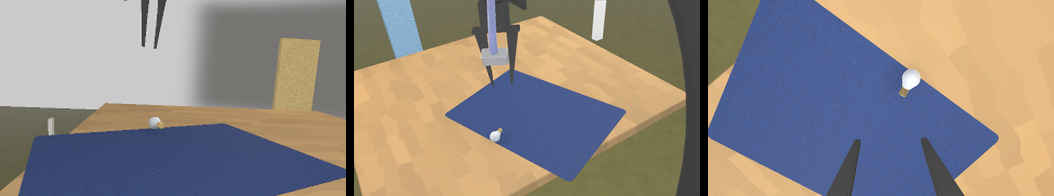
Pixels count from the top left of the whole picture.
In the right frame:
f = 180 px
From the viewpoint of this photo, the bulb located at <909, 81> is 0.24 m away.
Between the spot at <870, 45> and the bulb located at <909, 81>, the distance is 0.07 m.
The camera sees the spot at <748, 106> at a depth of 0.28 m.
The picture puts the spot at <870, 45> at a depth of 0.24 m.
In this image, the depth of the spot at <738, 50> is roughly 1.08 m.
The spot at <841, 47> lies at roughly 0.25 m from the camera.
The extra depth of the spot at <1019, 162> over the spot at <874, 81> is 0.05 m.
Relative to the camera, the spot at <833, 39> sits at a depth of 0.24 m.
